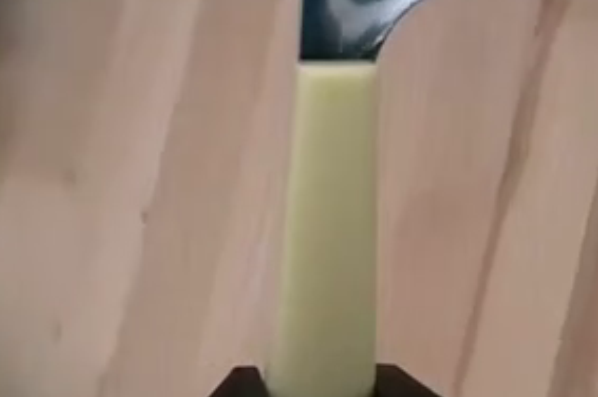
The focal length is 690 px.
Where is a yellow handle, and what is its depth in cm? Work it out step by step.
Pixel: (322, 355)
Edge pixels: (269, 359), (375, 362)
Size in the image = √((375 − 269)² + (362 − 359)²) = 106 px
Actual size ≈ 1.5 cm
Distance from the camera = focal length × actual size ÷ size in the image = 690 × 1.5 ÷ 106 = 9.8 cm
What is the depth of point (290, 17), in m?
0.387
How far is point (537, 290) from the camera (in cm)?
35.7
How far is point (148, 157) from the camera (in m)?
0.398
